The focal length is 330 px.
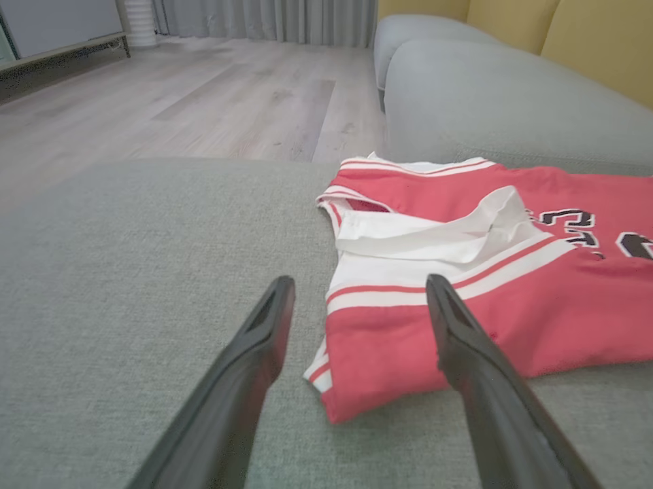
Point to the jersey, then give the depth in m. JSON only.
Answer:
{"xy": [603, 305], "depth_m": 0.156}

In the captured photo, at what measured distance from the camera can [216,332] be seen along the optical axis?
0.548 ft

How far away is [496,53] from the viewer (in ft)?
3.201

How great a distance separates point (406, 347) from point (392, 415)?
0.028m

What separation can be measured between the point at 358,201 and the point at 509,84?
0.621 m

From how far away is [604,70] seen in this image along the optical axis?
0.895 m

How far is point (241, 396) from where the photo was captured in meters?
0.068

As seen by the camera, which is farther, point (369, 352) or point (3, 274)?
point (3, 274)

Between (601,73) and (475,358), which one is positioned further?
(601,73)

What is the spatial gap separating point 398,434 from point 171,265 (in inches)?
6.31

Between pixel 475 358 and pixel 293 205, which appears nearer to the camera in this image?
pixel 475 358

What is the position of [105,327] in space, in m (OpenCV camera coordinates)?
(-0.111, 0.042, 0.173)

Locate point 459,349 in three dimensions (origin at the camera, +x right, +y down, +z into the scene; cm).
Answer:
(3.1, 2.5, 7.4)

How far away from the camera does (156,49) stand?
8.724 feet

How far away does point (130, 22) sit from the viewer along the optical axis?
2.514 metres

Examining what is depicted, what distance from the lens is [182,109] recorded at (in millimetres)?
1592

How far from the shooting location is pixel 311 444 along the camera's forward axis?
12.5 centimetres

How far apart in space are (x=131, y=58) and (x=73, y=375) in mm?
2863
